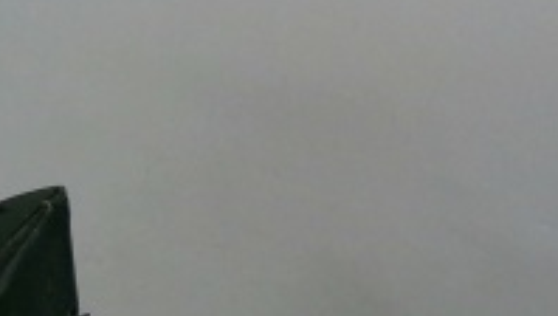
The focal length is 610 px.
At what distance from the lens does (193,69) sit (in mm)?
203

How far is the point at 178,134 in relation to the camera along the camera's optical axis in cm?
18.6

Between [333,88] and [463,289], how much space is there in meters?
0.07

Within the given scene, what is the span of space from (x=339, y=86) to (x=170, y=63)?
5.6 cm

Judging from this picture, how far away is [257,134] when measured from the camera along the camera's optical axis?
7.35 inches

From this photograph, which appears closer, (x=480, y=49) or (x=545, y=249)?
(x=545, y=249)

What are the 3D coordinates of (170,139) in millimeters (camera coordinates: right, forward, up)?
(-33, 185, 5)

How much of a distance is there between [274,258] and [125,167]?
0.05 meters

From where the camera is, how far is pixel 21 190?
174 mm

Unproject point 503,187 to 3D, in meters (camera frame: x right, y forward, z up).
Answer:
(0.064, 0.176, -0.009)

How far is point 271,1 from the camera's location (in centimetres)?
22.3

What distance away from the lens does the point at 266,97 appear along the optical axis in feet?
0.64

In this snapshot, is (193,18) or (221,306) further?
(193,18)

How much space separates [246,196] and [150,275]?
3.5 cm

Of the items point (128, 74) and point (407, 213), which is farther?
point (128, 74)

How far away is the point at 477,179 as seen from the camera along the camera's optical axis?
0.18 meters

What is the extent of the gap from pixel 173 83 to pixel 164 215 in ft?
0.16

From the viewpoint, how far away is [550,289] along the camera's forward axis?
0.16 metres

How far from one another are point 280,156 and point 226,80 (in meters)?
0.04

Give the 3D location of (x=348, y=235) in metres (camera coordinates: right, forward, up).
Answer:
(0.019, 0.166, -0.021)

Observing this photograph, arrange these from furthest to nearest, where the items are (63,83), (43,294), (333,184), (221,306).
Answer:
(63,83) → (333,184) → (221,306) → (43,294)

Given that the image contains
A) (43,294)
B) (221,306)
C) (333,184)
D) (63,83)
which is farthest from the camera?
(63,83)

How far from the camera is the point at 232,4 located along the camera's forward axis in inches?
8.75
